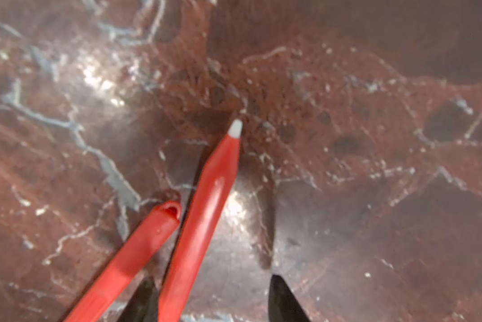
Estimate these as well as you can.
1. How should the TCP move, along its own three axes, to reach the white-tipped stylus at [201, 213]? In centimetres, please.
0.3 left, 2.7 up and 0.2 forward
